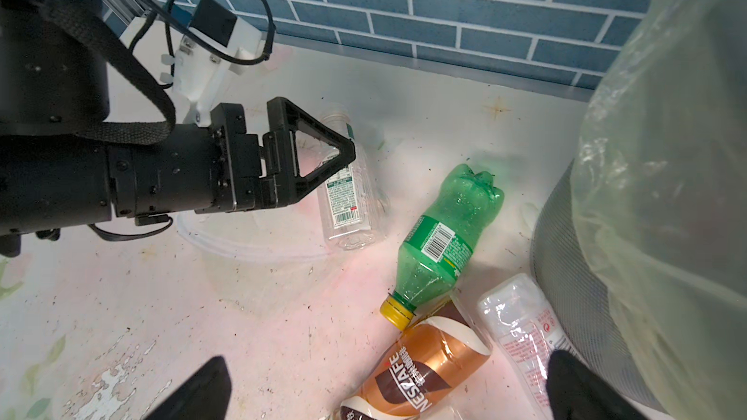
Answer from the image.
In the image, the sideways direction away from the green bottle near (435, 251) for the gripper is left.
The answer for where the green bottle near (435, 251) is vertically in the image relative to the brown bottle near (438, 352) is up.
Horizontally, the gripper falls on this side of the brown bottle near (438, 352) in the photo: left
